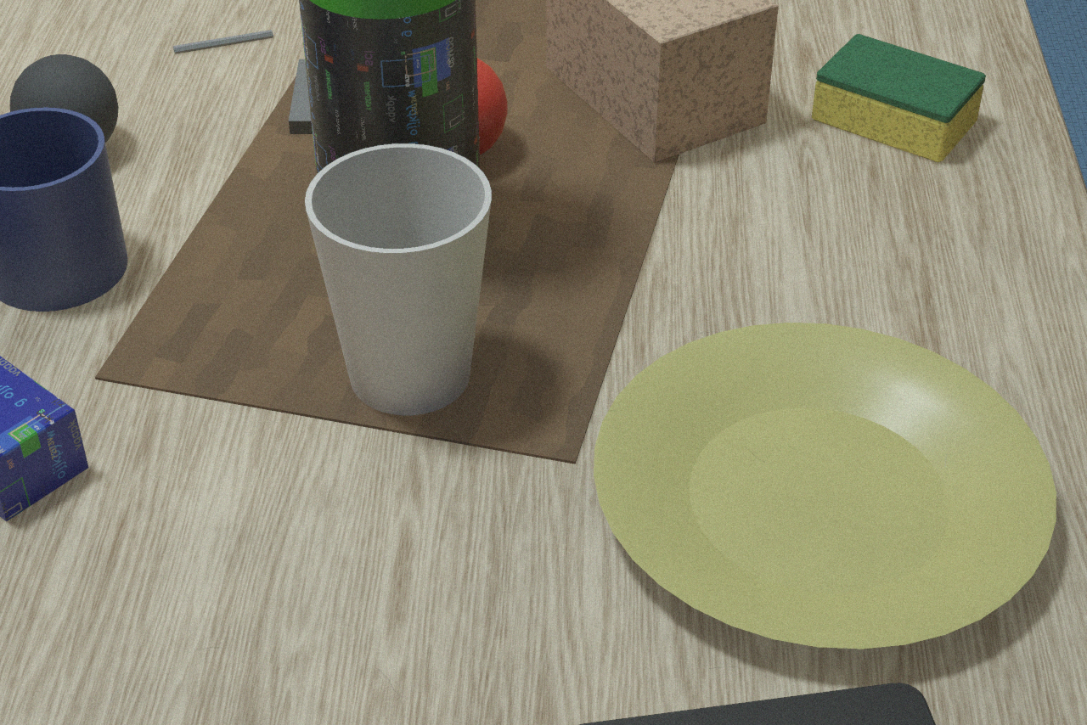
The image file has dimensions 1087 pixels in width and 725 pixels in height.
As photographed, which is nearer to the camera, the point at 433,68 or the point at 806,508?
the point at 806,508

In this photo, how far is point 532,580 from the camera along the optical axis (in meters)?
0.769

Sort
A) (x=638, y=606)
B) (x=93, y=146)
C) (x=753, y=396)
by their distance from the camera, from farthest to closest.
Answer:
1. (x=93, y=146)
2. (x=753, y=396)
3. (x=638, y=606)

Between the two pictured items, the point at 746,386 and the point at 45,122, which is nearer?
the point at 746,386

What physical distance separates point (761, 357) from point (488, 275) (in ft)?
0.526

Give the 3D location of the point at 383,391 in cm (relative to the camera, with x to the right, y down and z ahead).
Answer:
(-7.7, 1.4, 83.6)

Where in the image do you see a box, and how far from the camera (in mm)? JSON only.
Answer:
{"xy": [667, 66], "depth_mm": 968}

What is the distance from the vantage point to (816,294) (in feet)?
3.021

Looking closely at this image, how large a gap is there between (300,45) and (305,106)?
0.295ft

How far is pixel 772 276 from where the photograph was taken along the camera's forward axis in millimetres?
932

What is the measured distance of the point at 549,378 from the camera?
0.867 m

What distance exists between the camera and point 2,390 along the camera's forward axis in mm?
804

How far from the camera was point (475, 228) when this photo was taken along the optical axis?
780mm

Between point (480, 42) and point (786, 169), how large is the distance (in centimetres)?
22.8

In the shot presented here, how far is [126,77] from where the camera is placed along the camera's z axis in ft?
3.544

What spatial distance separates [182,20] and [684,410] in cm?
49.1

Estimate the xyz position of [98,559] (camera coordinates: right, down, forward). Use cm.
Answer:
(-19.9, 8.9, 77.7)

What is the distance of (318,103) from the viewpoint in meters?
0.881
